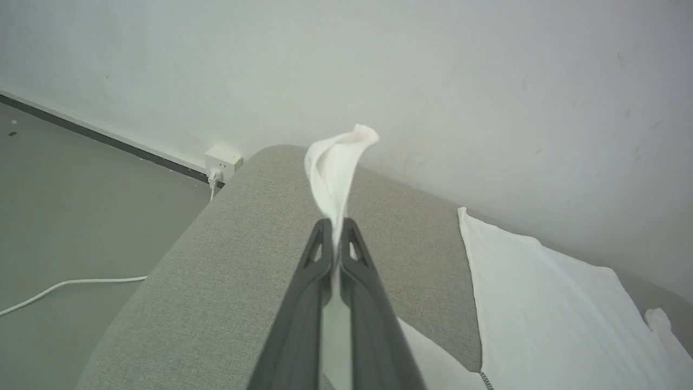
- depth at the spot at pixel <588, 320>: 390 millimetres.
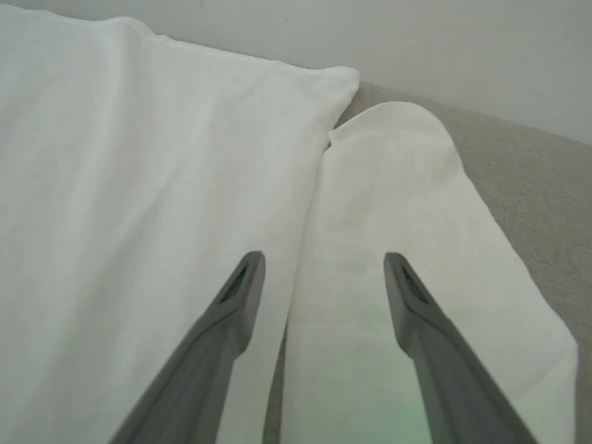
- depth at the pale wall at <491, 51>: 337 millimetres.
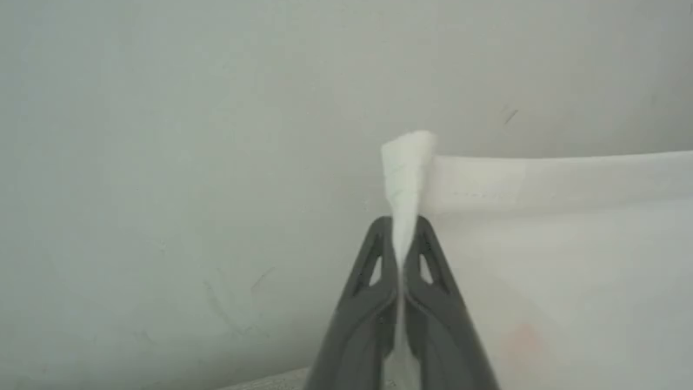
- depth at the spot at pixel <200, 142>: 252 millimetres.
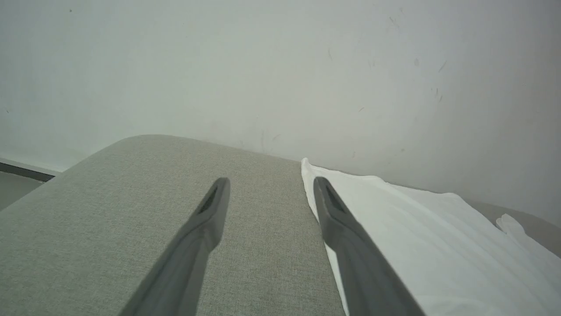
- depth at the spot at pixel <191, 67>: 507 millimetres.
